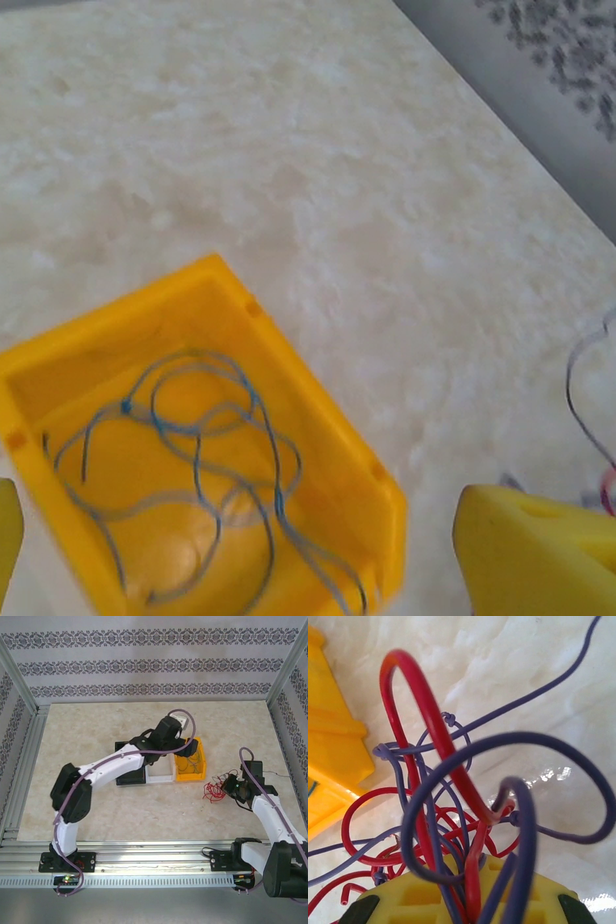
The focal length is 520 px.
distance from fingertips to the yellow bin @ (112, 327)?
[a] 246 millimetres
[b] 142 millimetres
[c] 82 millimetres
b
